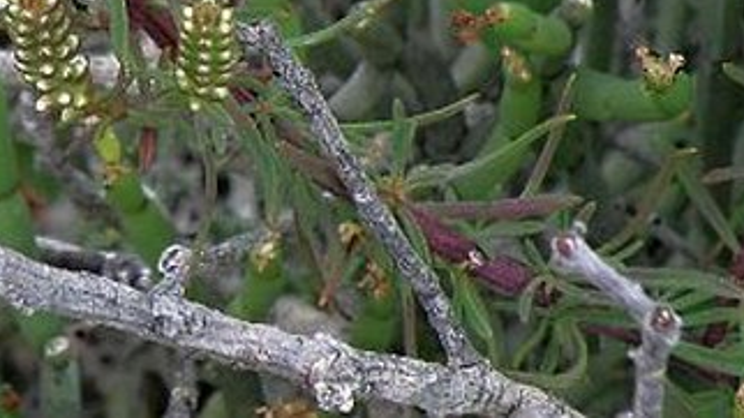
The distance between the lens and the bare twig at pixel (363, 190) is 16 inches.
